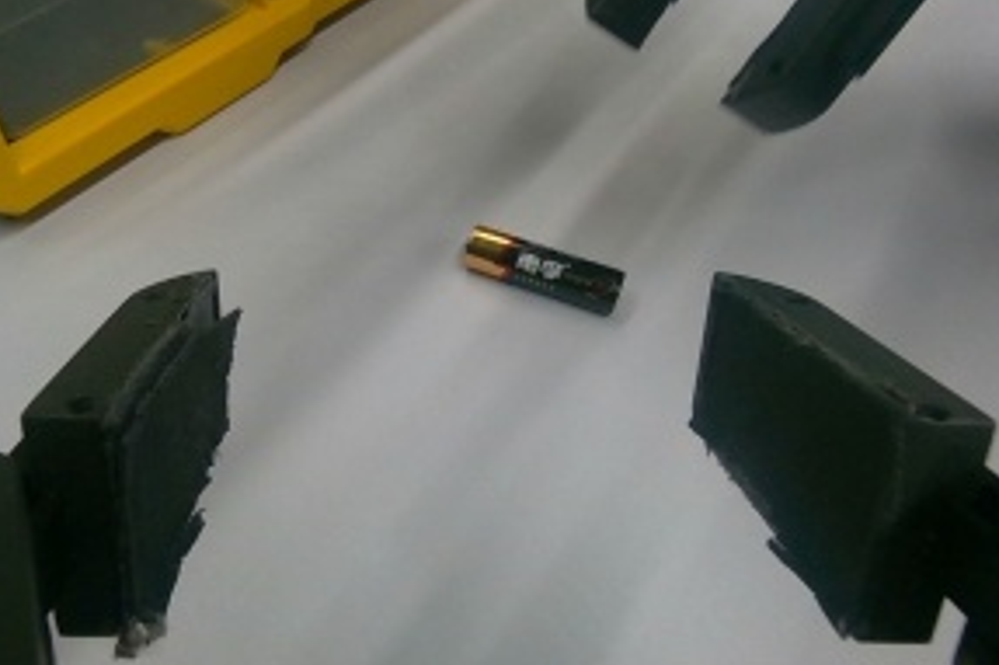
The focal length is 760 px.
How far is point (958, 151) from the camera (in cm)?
28.9
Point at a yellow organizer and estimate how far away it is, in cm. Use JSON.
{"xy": [57, 1], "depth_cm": 23.8}
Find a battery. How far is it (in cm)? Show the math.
Pixel: (516, 262)
Opposite edges: (467, 244), (618, 296)
Span in the image = √((618 - 467)² + (296 - 244)²) = 160 px
True span ≈ 4.9 cm
Depth = focal length · true span / span in the image = 760 · 4.9 / 160 = 23.3 cm
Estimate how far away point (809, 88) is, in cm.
15.4
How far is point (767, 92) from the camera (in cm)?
15.3
